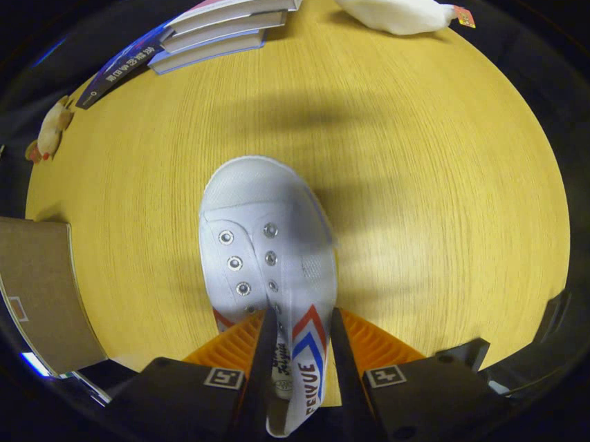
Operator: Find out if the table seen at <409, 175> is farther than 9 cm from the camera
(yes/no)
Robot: Yes.
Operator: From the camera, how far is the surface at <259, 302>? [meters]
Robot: 0.134
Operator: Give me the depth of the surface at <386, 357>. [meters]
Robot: 0.078
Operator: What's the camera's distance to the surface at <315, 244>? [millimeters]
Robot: 129
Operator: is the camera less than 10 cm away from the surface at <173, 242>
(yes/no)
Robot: No.
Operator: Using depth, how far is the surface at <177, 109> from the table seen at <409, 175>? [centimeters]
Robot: 24.5
